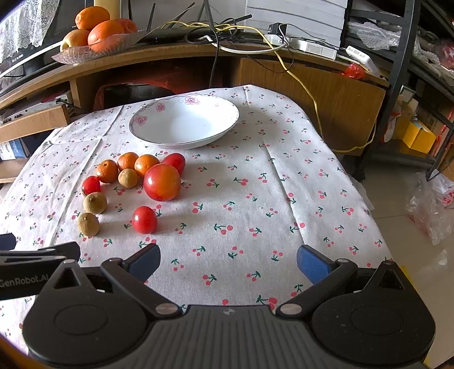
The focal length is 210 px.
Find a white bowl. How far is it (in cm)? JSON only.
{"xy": [184, 125], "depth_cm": 34.8}
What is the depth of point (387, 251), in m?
0.19
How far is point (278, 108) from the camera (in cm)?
40.4
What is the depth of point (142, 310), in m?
0.05
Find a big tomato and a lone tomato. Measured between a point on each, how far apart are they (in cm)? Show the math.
Big tomato: at (162, 182), depth ≈ 21.5 cm
Lone tomato: at (145, 220), depth ≈ 19.5 cm
Difference in the image plane ≈ 4.0 cm
Depth difference = 21.5 - 19.5 = 2.0 cm
Straight-line distance = √(difference in the image plane² + depth difference²) = √(4.0² + 2.0²) = 4.5 cm
